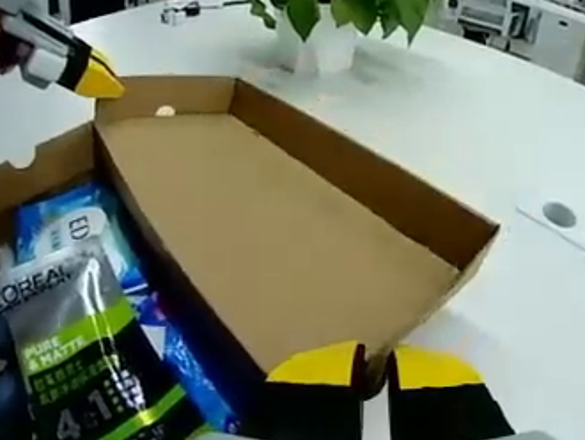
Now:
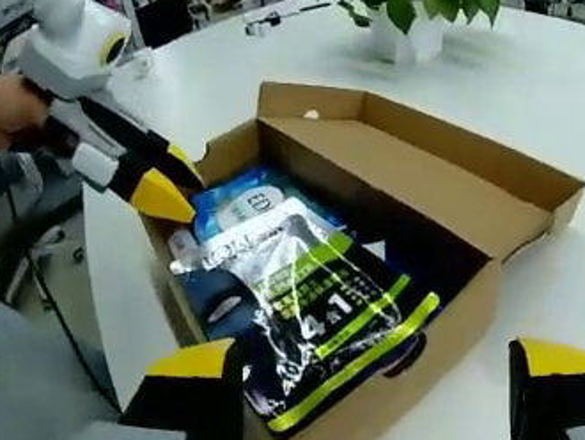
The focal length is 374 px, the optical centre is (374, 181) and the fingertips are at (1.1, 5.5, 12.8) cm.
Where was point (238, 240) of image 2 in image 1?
[27, 281]
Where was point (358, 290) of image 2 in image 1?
[122, 391]
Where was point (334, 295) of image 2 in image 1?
[95, 390]
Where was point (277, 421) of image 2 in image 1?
out of view
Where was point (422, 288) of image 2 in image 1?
[196, 413]
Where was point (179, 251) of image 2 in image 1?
out of view
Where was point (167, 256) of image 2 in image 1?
out of view
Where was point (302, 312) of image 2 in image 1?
[60, 402]
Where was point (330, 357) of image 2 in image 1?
out of view
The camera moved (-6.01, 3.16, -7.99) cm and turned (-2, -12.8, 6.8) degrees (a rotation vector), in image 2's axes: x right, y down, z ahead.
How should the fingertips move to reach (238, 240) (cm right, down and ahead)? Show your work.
Same point in image 1: (27, 281)
Lens distortion: too large to triangulate
Estimated depth ≈ 26.8 cm
Right of the camera ≈ -10.3 cm
Down from the camera ≈ 4.5 cm
Offset = (right, down, depth) − fingertips = (-10.3, 4.5, 26.8) − (1.1, 5.5, 12.8) = (-11.4, -1.0, 14.0) cm
Would closing now pinch that exact spot? no
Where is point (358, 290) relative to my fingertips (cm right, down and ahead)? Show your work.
Same point in image 1: (122, 391)
Lens distortion: too large to triangulate
Estimated depth ≈ 22.0 cm
Right of the camera ≈ -0.9 cm
Down from the camera ≈ 6.6 cm
Offset = (right, down, depth) − fingertips = (-0.9, 6.6, 22.0) − (1.1, 5.5, 12.8) = (-2.0, 1.1, 9.2) cm
Would closing now pinch that exact spot? no
